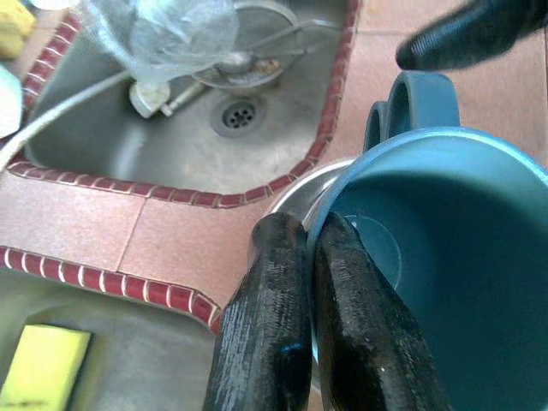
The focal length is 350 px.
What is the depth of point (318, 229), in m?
0.085
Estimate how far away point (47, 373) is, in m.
0.369
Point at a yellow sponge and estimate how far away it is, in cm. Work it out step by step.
Location: (50, 353)
Opposite edges: (13, 359), (74, 381)
Apparent span = √((74 − 13)² + (381 − 359)²) = 65 px
Actual span ≈ 6.7 cm
Distance from the camera = focal length × actual span ÷ apparent span = 350 × 6.7 ÷ 65 = 36.1 cm
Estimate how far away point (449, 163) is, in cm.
10.8
